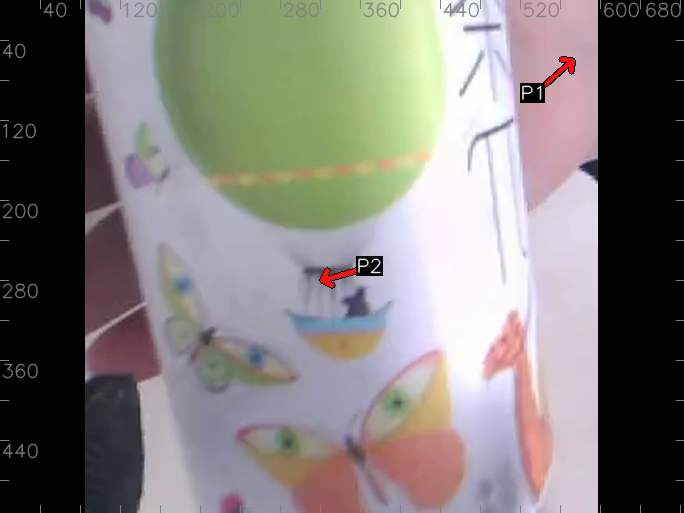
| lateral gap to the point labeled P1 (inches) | right 1.3 |
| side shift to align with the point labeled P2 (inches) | left 0.4 |
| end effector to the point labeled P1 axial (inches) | 2.2 |
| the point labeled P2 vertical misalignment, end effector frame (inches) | up 1.3 |
